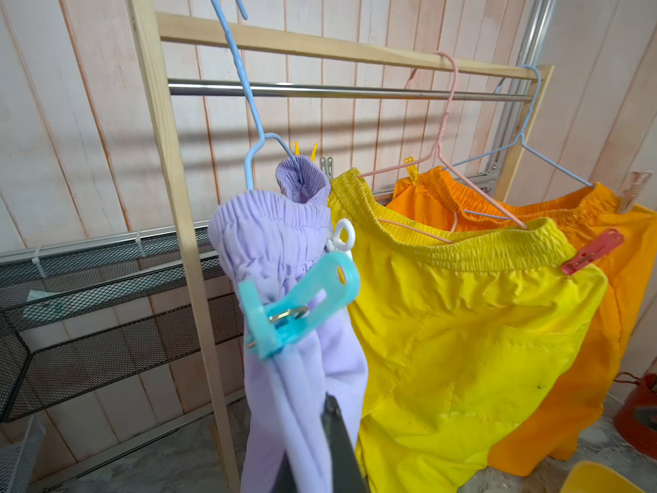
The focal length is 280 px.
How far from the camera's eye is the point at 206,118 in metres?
0.410

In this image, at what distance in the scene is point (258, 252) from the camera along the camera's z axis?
12.2cm

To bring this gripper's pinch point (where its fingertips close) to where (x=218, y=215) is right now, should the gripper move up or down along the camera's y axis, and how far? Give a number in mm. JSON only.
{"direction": "up", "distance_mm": 66}

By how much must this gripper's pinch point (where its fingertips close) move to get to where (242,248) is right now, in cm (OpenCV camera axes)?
(-3.5, -5.1, 2.7)

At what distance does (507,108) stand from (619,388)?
672 mm

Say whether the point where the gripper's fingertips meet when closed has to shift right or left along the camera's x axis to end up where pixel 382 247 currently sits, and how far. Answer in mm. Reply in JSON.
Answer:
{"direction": "right", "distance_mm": 84}

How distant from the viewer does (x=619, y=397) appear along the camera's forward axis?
0.628 metres

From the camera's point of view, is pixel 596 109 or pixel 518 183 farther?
pixel 518 183

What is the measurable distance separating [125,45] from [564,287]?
578 millimetres

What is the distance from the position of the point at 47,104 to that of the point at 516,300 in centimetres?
59.7

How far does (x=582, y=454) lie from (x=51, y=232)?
3.089 ft

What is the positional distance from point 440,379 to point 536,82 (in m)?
0.481

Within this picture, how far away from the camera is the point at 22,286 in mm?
311

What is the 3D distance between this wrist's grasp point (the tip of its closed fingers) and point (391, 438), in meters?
0.457

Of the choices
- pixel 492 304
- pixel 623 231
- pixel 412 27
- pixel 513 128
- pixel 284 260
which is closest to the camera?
pixel 284 260

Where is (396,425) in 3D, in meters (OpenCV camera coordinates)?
(0.108, 0.269, 0.440)

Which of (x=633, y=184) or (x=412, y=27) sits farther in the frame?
(x=412, y=27)

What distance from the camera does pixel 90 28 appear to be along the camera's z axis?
30.5 centimetres

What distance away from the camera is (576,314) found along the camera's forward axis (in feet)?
1.058

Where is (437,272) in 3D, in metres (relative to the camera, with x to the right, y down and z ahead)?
(0.155, 0.035, 0.400)

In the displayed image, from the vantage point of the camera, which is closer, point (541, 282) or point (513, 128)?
point (541, 282)

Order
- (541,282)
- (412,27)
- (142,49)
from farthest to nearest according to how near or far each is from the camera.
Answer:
(412,27)
(541,282)
(142,49)

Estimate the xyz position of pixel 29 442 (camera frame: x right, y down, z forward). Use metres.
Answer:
(-0.405, 0.248, 0.351)

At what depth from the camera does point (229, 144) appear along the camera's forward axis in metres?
0.445

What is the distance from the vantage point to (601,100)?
62.8 centimetres

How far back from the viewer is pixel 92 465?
1.536 ft

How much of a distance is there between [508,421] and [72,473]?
0.720 meters
